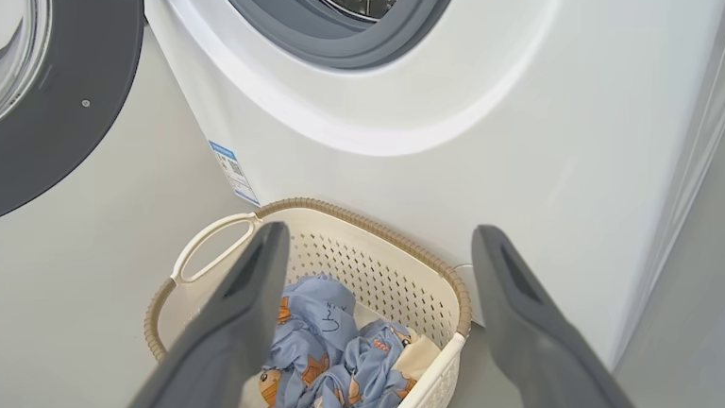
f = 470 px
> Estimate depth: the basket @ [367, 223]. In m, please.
Estimated at 0.483 meters.
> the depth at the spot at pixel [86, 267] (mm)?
The camera is 710 millimeters from the spot at pixel [86, 267].
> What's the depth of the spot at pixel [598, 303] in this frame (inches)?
Roughly 14.1 inches from the viewpoint.
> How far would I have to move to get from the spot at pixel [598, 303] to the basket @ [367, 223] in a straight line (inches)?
8.7 inches
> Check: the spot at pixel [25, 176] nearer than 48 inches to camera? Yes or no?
yes
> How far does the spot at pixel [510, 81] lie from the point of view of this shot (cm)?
The depth is 28.0 centimeters.
